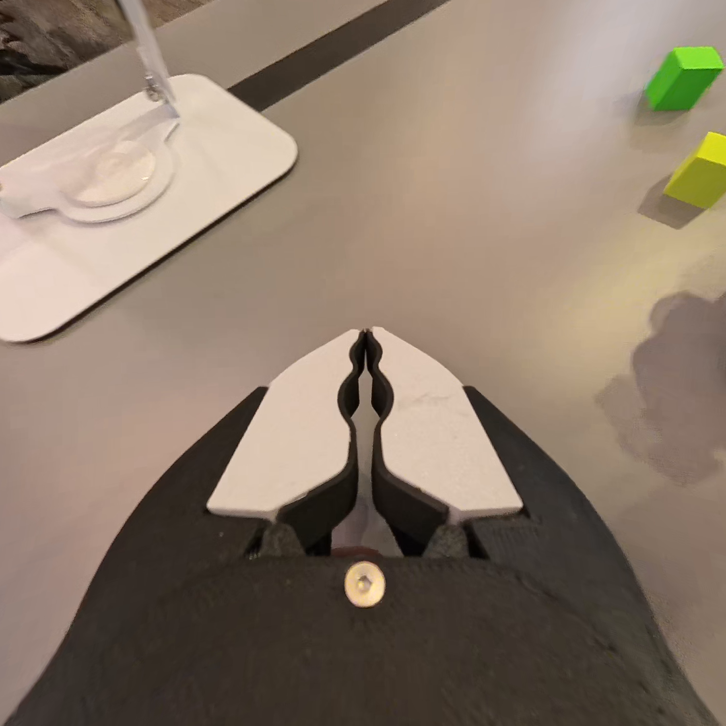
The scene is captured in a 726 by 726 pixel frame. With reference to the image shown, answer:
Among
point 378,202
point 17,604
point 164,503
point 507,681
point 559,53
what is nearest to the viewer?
point 507,681

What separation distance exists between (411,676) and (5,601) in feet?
0.67

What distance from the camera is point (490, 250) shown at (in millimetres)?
197

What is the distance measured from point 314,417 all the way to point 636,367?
173 millimetres

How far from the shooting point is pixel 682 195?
0.20 m

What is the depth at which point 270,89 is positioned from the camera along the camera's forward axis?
10.61 inches

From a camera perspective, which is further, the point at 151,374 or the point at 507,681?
the point at 151,374

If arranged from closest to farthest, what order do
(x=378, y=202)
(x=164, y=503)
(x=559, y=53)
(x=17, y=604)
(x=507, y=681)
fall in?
(x=507, y=681)
(x=164, y=503)
(x=17, y=604)
(x=378, y=202)
(x=559, y=53)

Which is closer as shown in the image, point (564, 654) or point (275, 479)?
point (564, 654)

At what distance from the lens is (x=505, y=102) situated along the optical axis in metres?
0.25

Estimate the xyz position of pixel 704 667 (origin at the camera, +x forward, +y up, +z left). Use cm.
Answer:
(12.1, -11.4, -12.8)

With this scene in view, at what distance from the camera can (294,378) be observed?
98 millimetres

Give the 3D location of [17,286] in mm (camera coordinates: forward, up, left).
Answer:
(204, 48, 215)

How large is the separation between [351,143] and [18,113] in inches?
11.52

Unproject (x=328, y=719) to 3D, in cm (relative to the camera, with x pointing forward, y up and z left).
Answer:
(3.8, -4.1, 0.4)

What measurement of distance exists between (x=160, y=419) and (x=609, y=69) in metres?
0.41

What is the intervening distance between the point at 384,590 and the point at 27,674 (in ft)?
0.61

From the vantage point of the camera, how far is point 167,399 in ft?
0.57

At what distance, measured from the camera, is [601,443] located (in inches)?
6.00

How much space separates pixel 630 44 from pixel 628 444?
334 mm

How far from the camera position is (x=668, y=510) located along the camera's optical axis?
141mm

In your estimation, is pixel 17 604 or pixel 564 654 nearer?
pixel 564 654

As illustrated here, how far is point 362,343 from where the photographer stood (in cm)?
11.7
